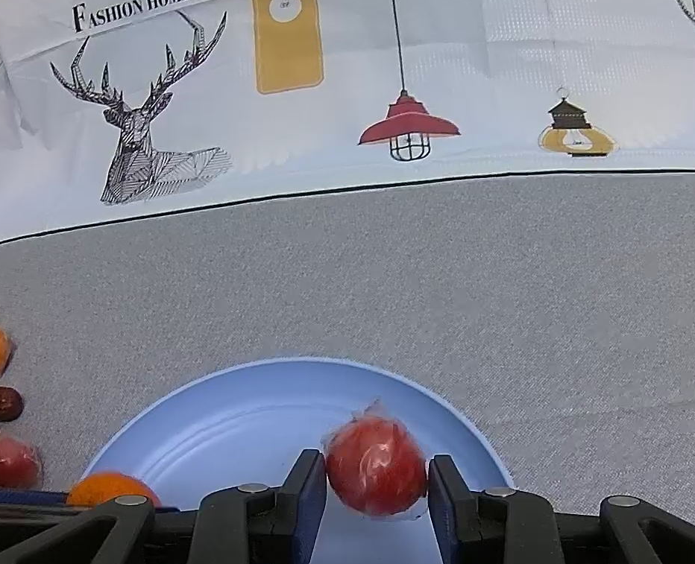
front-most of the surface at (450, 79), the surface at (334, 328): the surface at (334, 328)
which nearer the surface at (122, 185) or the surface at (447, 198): the surface at (447, 198)
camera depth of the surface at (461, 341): 292 mm
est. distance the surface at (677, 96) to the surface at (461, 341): 341 mm
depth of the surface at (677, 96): 426 mm
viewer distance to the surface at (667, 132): 415 mm
